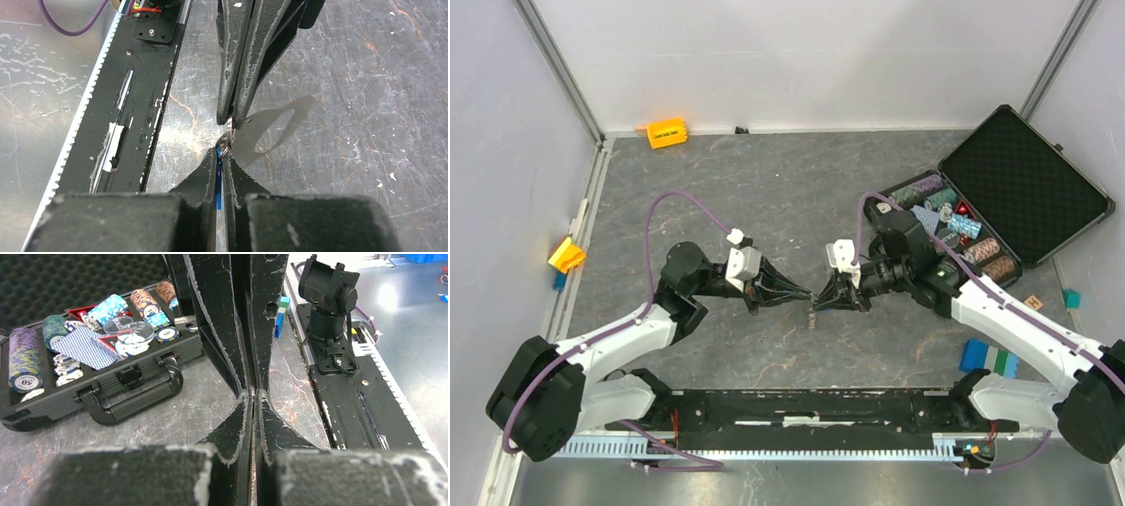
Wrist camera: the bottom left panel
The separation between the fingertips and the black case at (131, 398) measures 31 cm.
